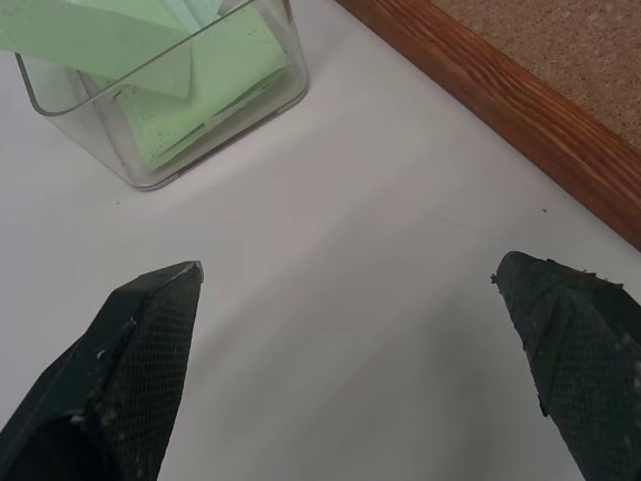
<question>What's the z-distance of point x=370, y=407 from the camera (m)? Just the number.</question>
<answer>0.142</answer>
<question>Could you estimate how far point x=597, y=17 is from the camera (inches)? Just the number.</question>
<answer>6.8</answer>
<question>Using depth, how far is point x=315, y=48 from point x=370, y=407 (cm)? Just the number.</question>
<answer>16.3</answer>
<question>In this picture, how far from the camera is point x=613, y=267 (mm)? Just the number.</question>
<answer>145</answer>
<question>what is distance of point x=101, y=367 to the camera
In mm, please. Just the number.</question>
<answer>60</answer>
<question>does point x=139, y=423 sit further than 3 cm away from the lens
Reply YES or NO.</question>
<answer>YES</answer>
